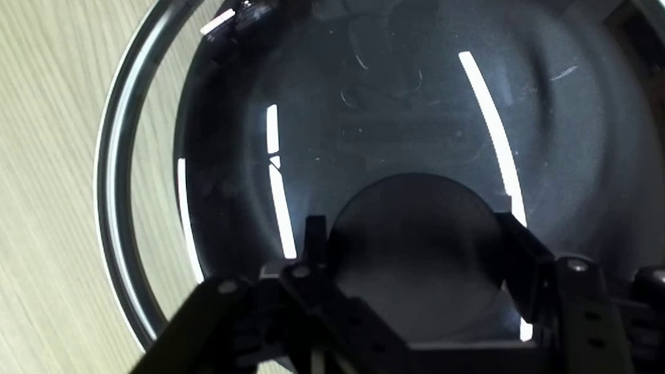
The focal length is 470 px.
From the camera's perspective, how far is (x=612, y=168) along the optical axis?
0.931 feet

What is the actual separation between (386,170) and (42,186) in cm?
23.1

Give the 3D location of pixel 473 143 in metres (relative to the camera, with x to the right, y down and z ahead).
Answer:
(0.087, -0.027, 0.292)

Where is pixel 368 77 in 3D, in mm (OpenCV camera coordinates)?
(21, -66, 282)

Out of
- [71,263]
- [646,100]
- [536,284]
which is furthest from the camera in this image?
[71,263]

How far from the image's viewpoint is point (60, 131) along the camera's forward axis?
301 mm

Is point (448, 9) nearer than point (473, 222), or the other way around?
point (473, 222)

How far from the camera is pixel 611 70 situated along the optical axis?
26.6 cm

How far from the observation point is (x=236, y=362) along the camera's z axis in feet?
0.365

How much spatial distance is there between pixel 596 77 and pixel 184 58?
242mm

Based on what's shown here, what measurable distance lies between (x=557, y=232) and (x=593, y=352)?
0.241 meters

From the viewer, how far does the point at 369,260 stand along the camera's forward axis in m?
0.148

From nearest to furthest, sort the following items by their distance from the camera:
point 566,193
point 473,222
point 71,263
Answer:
1. point 473,222
2. point 566,193
3. point 71,263

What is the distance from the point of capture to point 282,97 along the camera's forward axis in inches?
11.22

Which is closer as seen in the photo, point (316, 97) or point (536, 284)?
point (536, 284)

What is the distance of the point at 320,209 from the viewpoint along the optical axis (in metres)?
0.305

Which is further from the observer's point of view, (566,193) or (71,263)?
(71,263)

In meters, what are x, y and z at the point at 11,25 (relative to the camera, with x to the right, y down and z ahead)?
(-0.195, -0.098, 0.282)

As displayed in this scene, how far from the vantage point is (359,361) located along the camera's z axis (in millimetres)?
81

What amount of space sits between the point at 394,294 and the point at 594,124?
203 millimetres

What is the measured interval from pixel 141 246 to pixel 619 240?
30.9 centimetres

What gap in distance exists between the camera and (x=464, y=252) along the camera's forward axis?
149mm

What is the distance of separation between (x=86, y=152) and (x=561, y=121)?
300 mm
